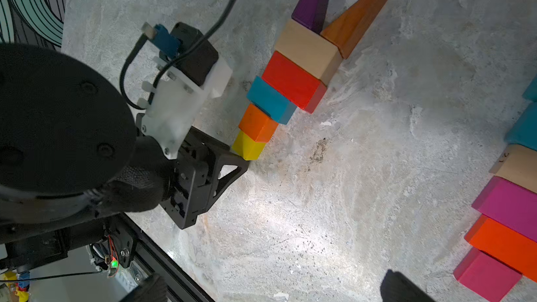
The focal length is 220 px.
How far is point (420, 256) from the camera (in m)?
0.206
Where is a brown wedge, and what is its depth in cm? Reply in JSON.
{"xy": [355, 16], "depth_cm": 19.8}
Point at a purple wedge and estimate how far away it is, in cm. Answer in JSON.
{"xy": [310, 3], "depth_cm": 21.2}
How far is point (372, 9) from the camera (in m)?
0.199
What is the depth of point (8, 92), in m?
0.091
